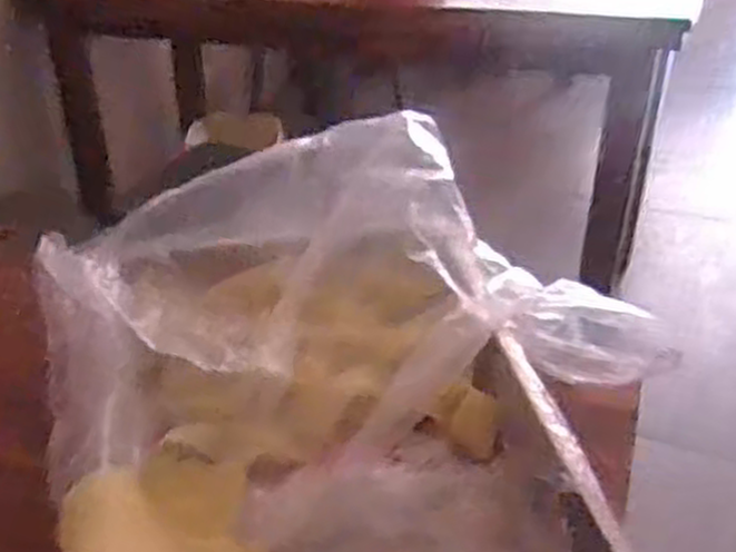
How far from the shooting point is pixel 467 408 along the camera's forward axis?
0.571 metres

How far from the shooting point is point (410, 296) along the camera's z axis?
636 mm

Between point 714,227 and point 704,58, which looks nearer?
point 714,227

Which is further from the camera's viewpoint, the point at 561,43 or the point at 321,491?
the point at 561,43

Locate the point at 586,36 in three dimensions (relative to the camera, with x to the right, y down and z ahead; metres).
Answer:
(0.431, -0.492, 1.948)

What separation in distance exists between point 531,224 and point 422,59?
0.428m

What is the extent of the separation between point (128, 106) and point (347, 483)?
113.0 centimetres

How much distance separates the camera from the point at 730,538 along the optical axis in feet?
3.798

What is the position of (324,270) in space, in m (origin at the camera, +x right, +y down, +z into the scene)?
(-0.032, -0.003, 0.625)

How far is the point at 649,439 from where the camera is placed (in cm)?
126.2

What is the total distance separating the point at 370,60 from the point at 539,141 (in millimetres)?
406

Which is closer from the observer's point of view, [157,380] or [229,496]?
[229,496]

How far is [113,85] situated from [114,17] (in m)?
0.114

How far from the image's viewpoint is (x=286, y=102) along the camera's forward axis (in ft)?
6.190

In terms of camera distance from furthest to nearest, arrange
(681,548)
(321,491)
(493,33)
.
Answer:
(493,33), (681,548), (321,491)

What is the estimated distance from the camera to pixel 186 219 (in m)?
0.687

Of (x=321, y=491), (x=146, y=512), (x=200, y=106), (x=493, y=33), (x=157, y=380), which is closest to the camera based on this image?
(x=146, y=512)

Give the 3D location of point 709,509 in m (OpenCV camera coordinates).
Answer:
(0.410, 0.290, 1.188)

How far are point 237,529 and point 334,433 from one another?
9.5cm

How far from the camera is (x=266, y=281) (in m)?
0.640

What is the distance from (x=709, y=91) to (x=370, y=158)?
1.515 metres

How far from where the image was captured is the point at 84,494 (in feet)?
1.531

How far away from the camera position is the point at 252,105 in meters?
1.813
